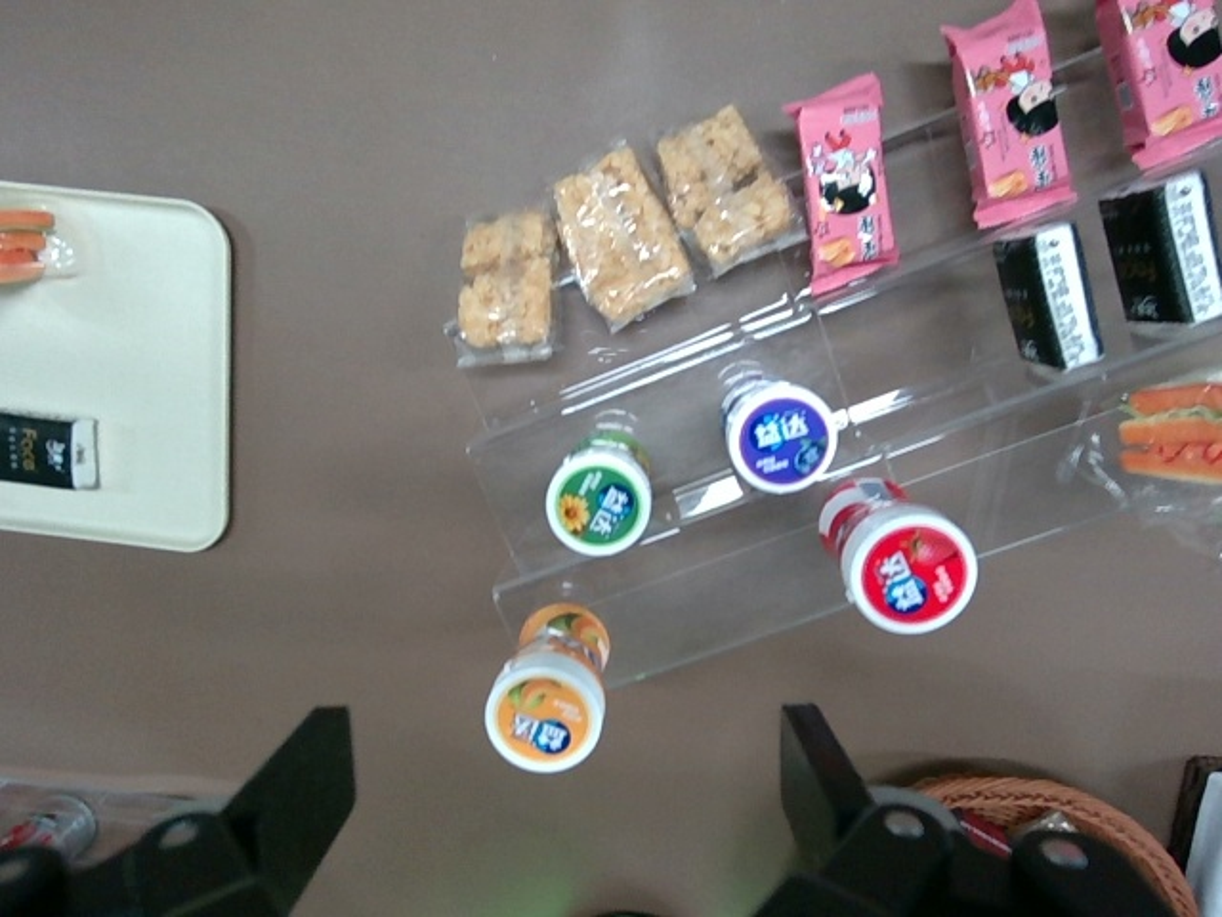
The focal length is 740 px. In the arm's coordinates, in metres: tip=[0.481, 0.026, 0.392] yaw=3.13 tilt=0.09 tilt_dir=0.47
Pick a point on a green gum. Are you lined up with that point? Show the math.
Green gum: at (598, 497)
Spot straight below the gripper: (638, 486)
Gap right in the picture ≈ -0.020 m
Gap up in the picture ≈ -0.005 m
Picture right, in the arm's axes = (cos(yaw), sin(yaw)) = (cos(3.13), sin(3.13)) = (-1.000, 0.012)
Picture up, in the arm's axes = (-sin(yaw), cos(yaw)) = (-0.012, -1.000)
Move = gap right × picture right + gap up × picture up = -0.020 × (-1.000, 0.012) + (-0.005) × (-0.012, -1.000) = (0.020, 0.005) m
Target = tip + move = (0.481, 0.026) + (0.020, 0.005) = (0.501, 0.031) m
Distance to move = √(0.020² + 0.005²) = 0.021 m
Lined up (within 0.02 m)? 0.021 ≥ 0.02, so no
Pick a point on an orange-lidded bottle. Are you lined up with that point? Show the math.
Orange-lidded bottle: at (548, 702)
Spot straight below the gripper: (638, 486)
Gap right in the picture ≈ -0.038 m
Gap up in the picture ≈ -0.087 m
Picture right, in the arm's axes = (cos(yaw), sin(yaw)) = (cos(3.13), sin(3.13)) = (-1.000, 0.012)
Picture up, in the arm's axes = (-sin(yaw), cos(yaw)) = (-0.012, -1.000)
Move = gap right × picture right + gap up × picture up = -0.038 × (-1.000, 0.012) + (-0.087) × (-0.012, -1.000) = (0.039, 0.087) m
Target = tip + move = (0.481, 0.026) + (0.039, 0.087) = (0.520, 0.113) m
Distance to move = √(0.039² + 0.087²) = 0.095 m
Lined up (within 0.02 m)? 0.095 ≥ 0.02, so no
